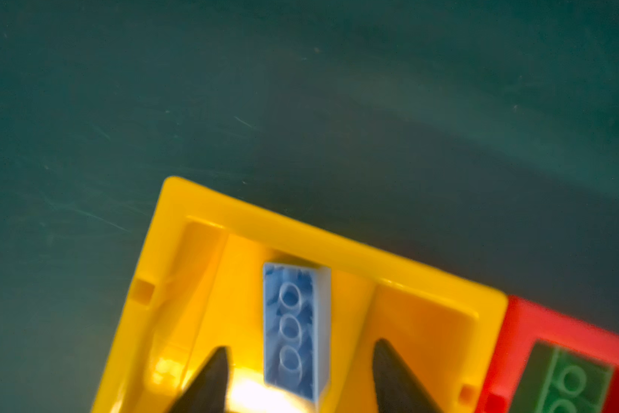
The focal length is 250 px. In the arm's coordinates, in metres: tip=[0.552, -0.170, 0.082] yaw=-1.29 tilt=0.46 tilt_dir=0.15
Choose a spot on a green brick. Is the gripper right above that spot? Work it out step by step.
Green brick: at (563, 384)
Spot straight below the gripper: (286, 291)
Error right in the picture ≈ 0.133 m
Error up in the picture ≈ -0.029 m
Picture right, in the arm's axes = (cos(yaw), sin(yaw)) = (cos(-1.29), sin(-1.29)) = (0.277, -0.961)
Picture up, in the arm's axes = (-sin(yaw), cos(yaw)) = (0.961, 0.277)
Move = error right × picture right + error up × picture up = 0.133 × (0.277, -0.961) + (-0.029) × (0.961, 0.277) = (0.009, -0.136) m
Target = tip + move = (0.552, -0.170) + (0.009, -0.136) = (0.561, -0.306) m
Length of the move = √(0.009² + (-0.136)²) = 0.136 m
Lined up (within 0.02 m)? 0.136 ≥ 0.02, so no
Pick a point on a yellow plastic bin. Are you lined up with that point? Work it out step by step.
Yellow plastic bin: at (432, 335)
Spot straight below the gripper: (286, 291)
Error right in the picture ≈ 0.055 m
Error up in the picture ≈ 0.003 m
Picture right, in the arm's axes = (cos(yaw), sin(yaw)) = (cos(-1.29), sin(-1.29)) = (0.277, -0.961)
Picture up, in the arm's axes = (-sin(yaw), cos(yaw)) = (0.961, 0.277)
Move = error right × picture right + error up × picture up = 0.055 × (0.277, -0.961) + 0.003 × (0.961, 0.277) = (0.018, -0.052) m
Target = tip + move = (0.552, -0.170) + (0.018, -0.052) = (0.570, -0.222) m
Length of the move = √(0.018² + (-0.052)²) = 0.055 m
Lined up (within 0.02 m)? 0.055 ≥ 0.02, so no
